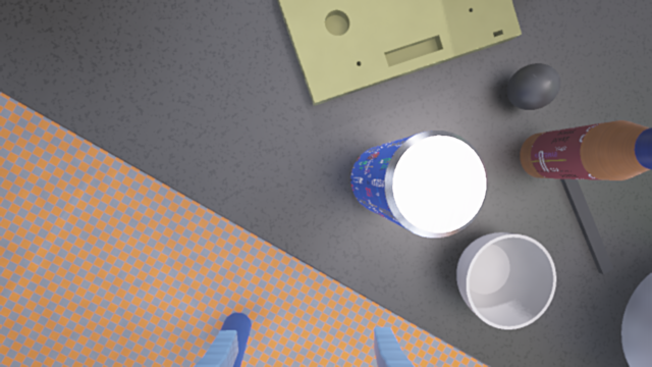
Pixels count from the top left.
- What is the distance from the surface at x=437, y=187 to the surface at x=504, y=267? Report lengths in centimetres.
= 20
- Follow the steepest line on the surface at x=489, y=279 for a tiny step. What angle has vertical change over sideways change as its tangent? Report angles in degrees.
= 0
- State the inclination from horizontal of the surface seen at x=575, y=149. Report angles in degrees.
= 90
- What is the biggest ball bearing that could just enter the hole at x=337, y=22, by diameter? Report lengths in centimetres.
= 2
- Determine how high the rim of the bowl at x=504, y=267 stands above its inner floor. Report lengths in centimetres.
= 4
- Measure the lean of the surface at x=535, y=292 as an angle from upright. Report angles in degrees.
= 12
